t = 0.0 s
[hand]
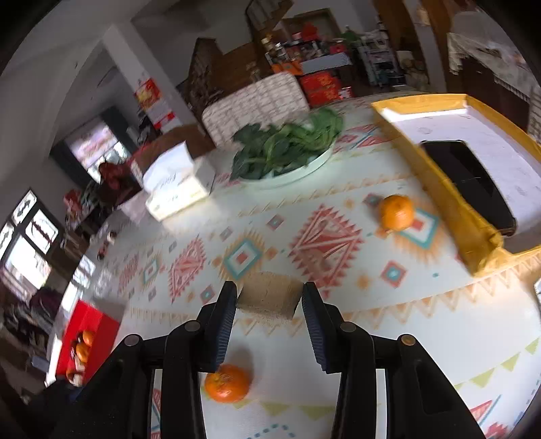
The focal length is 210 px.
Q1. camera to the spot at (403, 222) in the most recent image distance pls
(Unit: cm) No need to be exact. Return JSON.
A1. {"answer_cm": 14}

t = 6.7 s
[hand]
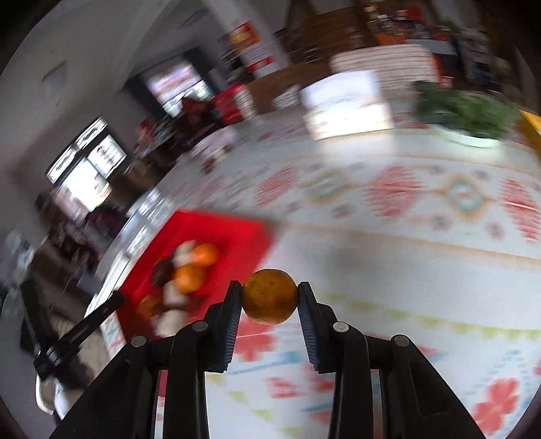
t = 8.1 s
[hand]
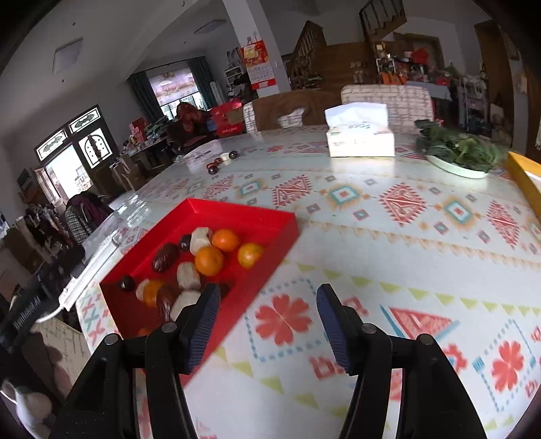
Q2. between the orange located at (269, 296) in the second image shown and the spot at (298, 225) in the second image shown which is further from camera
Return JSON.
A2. {"answer": "spot at (298, 225) in the second image shown"}

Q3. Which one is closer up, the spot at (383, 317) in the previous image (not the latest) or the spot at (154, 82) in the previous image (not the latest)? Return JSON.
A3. {"answer": "spot at (383, 317) in the previous image (not the latest)"}

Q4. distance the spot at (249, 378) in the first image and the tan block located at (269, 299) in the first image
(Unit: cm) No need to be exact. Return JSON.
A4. {"answer_cm": 8}

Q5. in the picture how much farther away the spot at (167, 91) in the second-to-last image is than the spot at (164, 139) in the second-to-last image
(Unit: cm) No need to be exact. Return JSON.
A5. {"answer_cm": 98}

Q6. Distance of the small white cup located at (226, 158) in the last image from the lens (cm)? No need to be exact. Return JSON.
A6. {"answer_cm": 58}

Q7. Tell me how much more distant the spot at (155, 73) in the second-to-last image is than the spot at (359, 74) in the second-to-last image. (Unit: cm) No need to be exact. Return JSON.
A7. {"answer_cm": 354}

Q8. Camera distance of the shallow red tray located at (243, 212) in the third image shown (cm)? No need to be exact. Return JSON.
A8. {"answer_cm": 29}

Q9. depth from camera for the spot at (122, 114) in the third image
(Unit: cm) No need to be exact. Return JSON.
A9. {"answer_cm": 354}

